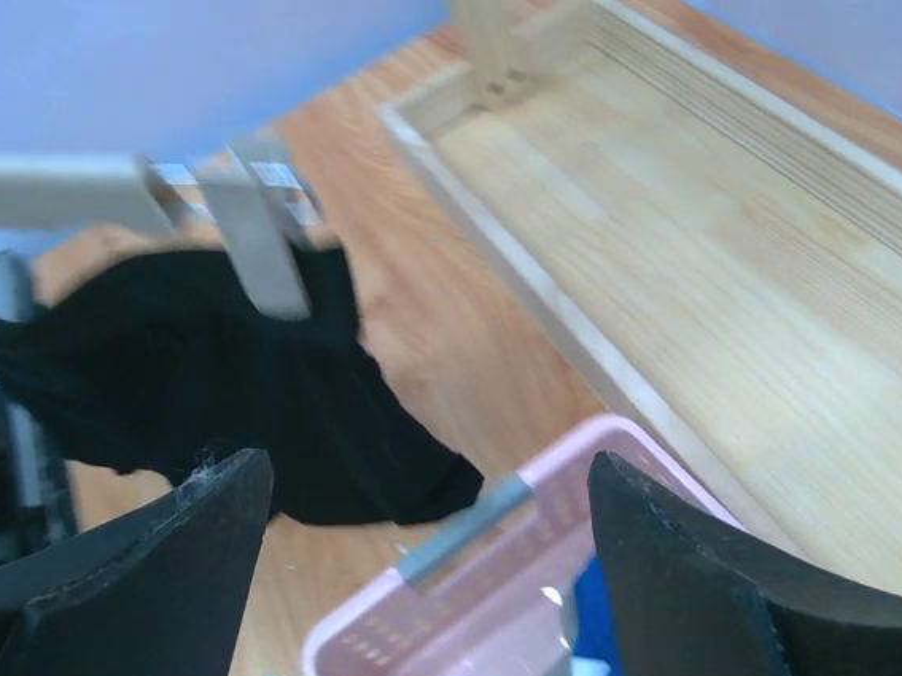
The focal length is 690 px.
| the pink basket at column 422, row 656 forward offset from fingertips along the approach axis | 5.3 centimeters |
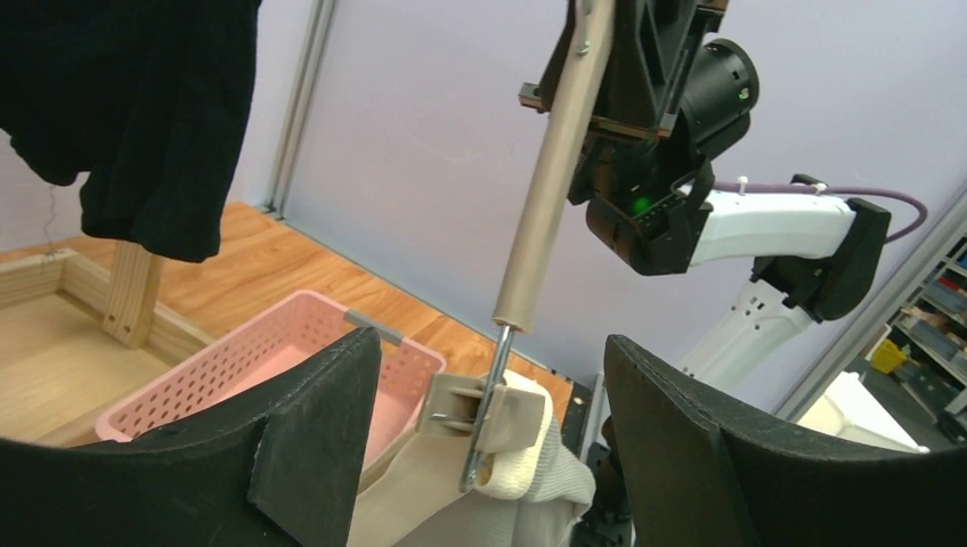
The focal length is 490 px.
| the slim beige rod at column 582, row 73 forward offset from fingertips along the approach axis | 7.6 centimeters |
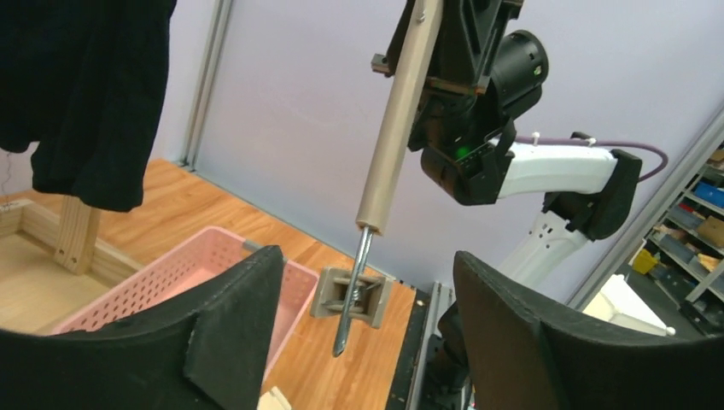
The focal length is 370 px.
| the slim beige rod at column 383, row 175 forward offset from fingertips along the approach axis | 1.9 centimeters |
